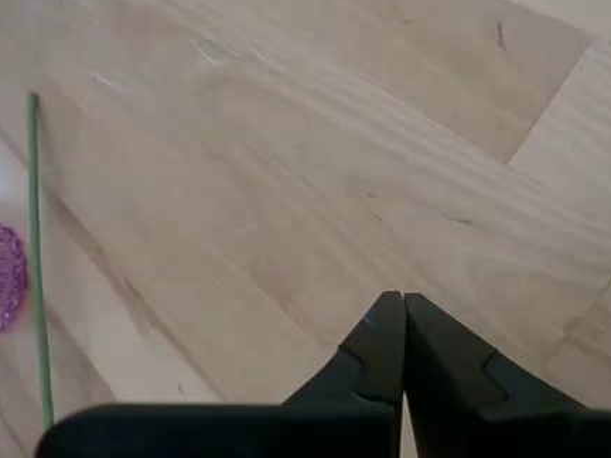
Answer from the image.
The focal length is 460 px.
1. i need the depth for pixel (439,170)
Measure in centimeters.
15.6 cm.
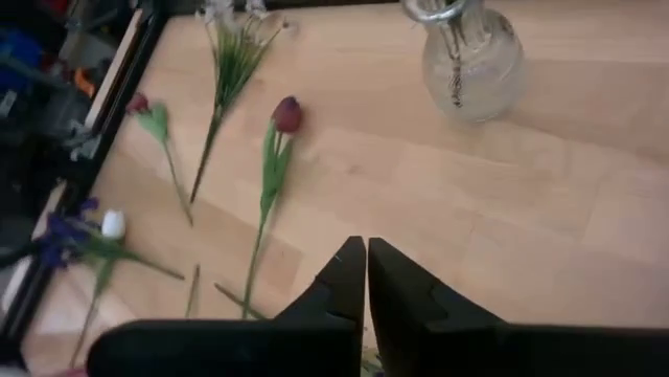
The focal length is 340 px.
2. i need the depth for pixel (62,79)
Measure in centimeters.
248.6 cm.
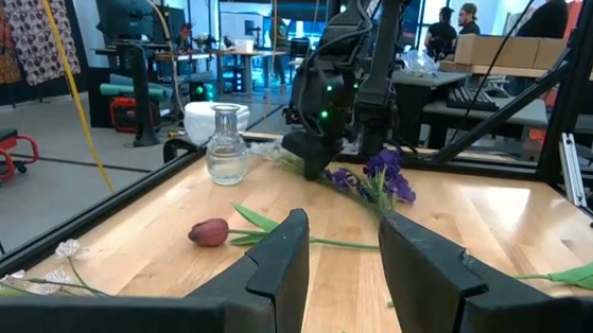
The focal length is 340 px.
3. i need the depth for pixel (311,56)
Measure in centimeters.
52.3 cm.
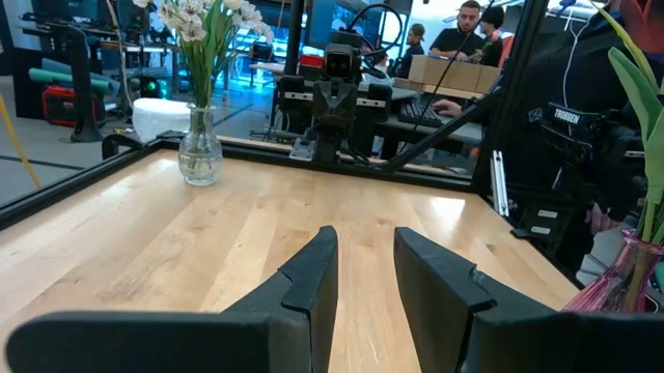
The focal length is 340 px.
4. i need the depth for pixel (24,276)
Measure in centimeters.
31.6 cm.
